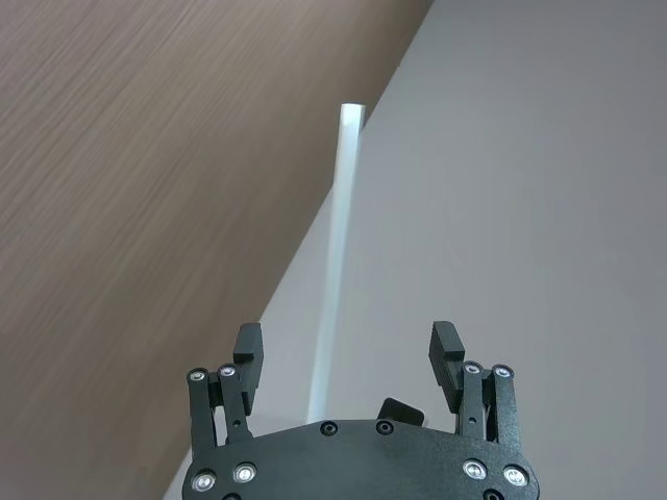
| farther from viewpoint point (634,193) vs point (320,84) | Point (634,193) |
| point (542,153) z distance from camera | 84 centimetres |
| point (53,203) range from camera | 31 centimetres |
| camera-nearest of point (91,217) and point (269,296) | Point (91,217) |
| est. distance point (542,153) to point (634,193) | 18 centimetres |
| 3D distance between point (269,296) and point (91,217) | 50 centimetres |
